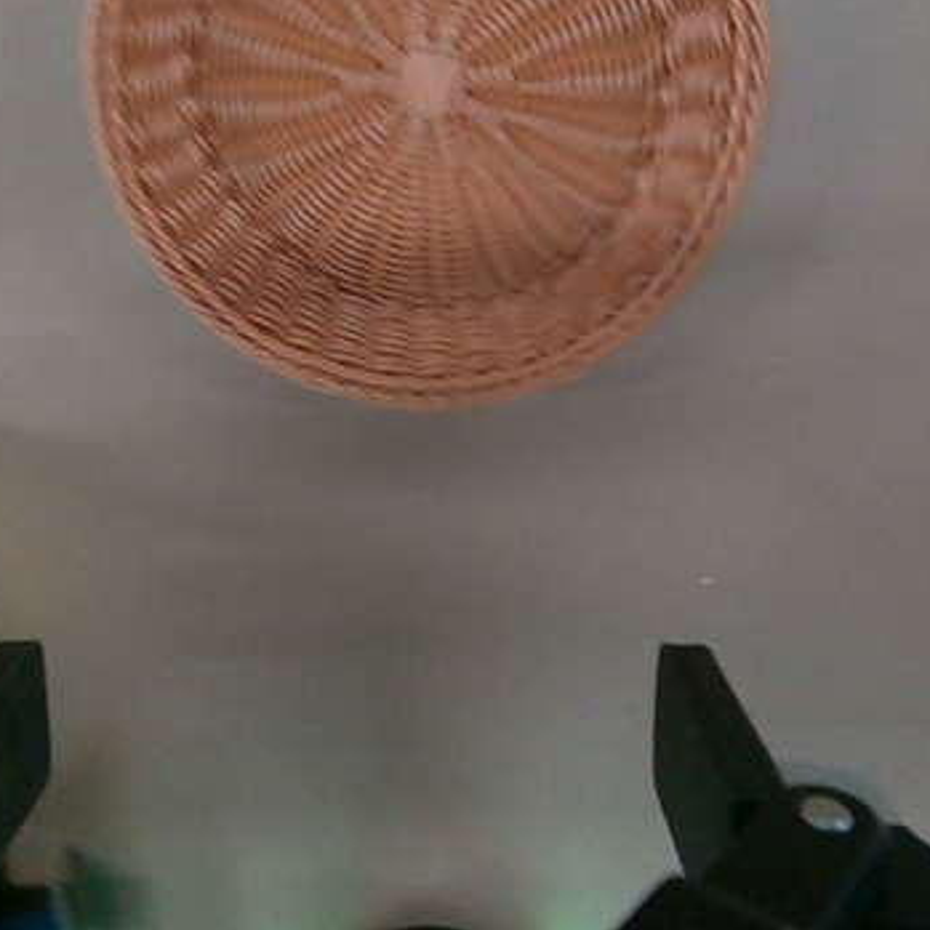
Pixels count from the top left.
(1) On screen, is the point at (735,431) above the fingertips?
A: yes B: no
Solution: A
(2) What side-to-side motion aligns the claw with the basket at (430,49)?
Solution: 1.1 cm right
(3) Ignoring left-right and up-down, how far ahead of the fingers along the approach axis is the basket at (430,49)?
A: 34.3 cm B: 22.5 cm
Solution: A
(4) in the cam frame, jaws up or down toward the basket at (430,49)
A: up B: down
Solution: A
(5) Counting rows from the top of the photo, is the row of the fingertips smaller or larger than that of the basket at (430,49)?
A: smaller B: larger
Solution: B
